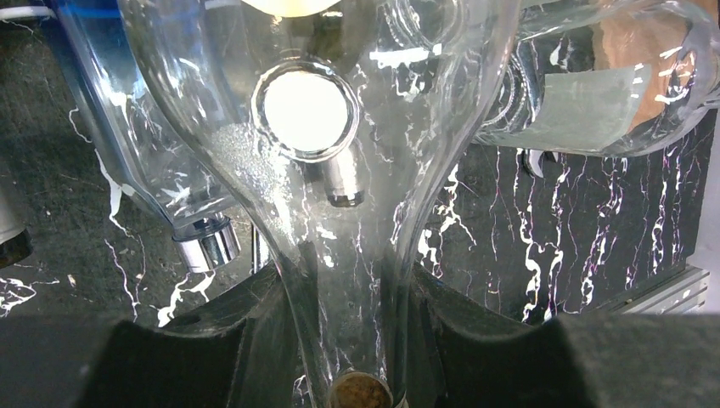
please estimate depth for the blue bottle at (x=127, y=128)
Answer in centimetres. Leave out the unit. 15.9
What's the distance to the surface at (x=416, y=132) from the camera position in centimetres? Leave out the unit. 9.2
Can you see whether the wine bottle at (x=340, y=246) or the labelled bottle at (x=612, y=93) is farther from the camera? labelled bottle
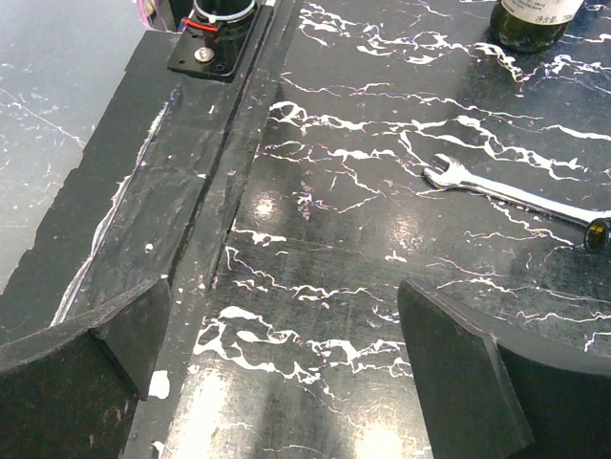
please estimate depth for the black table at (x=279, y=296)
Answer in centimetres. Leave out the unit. 30.8
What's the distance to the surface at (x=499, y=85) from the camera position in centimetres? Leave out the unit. 41.2
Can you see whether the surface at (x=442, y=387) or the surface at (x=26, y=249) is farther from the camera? surface at (x=26, y=249)
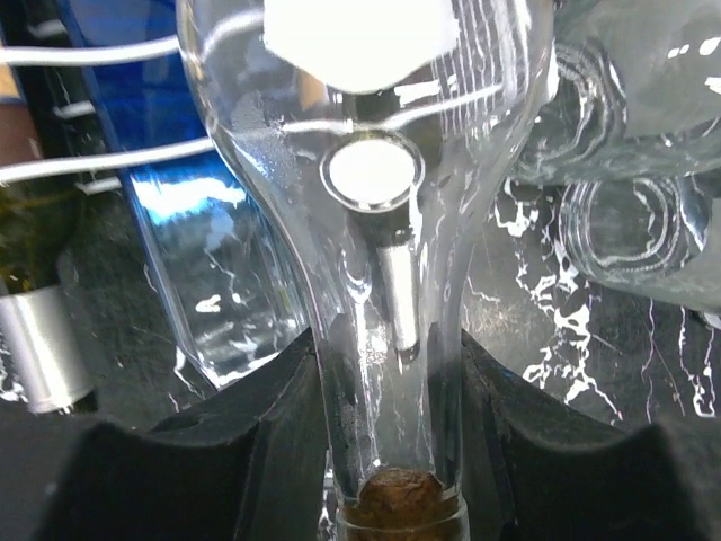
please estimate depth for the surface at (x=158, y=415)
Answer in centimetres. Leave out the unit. 30.5
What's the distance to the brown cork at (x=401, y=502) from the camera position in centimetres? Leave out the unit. 10.1
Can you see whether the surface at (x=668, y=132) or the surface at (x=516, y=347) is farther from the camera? surface at (x=516, y=347)
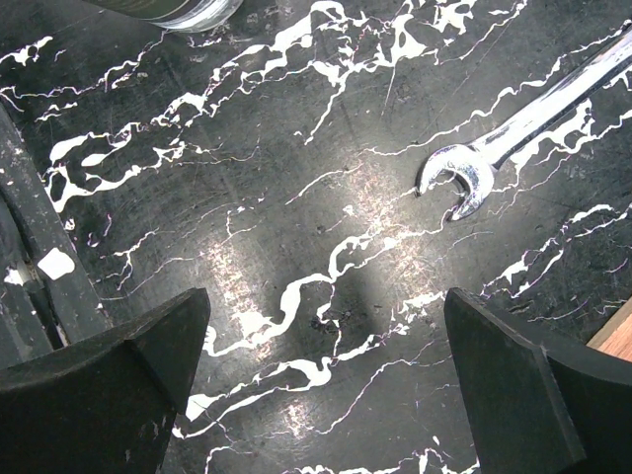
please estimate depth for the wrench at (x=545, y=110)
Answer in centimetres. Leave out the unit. 26.1
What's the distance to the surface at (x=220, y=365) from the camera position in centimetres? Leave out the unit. 26.4
